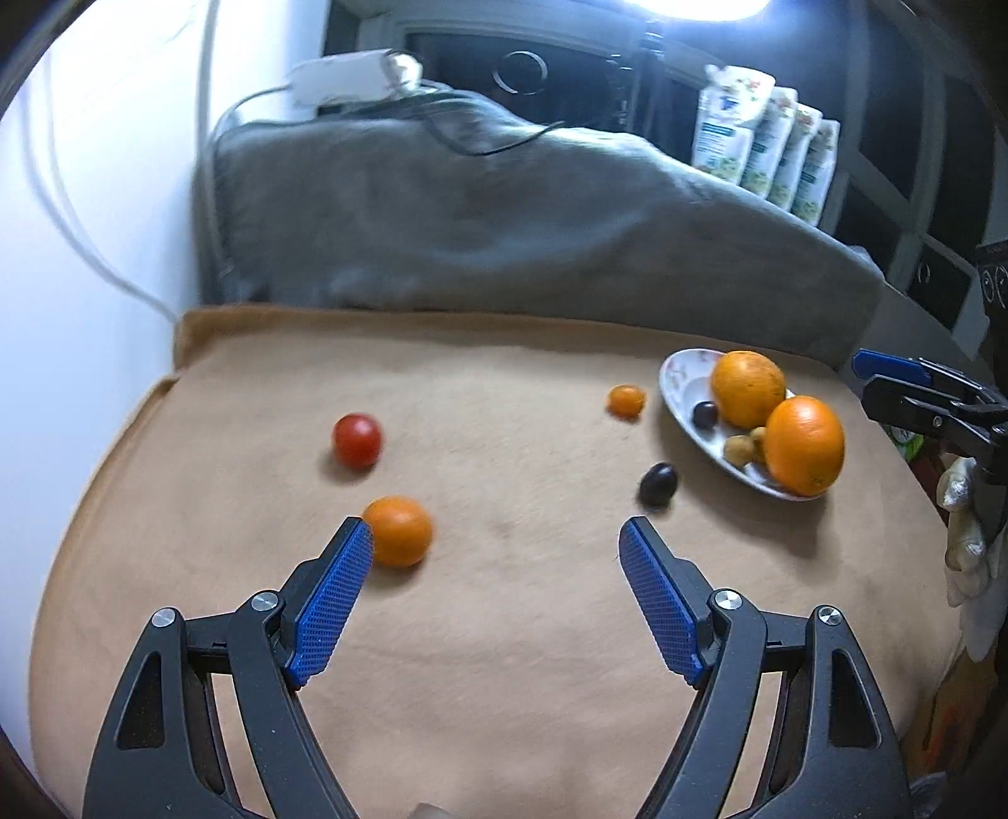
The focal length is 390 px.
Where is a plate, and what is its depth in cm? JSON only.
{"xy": [684, 377], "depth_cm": 30.3}
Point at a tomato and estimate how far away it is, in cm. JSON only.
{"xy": [355, 433], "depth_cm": 21.1}
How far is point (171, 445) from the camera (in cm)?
20.1
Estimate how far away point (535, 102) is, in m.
0.879
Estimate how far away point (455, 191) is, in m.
0.264
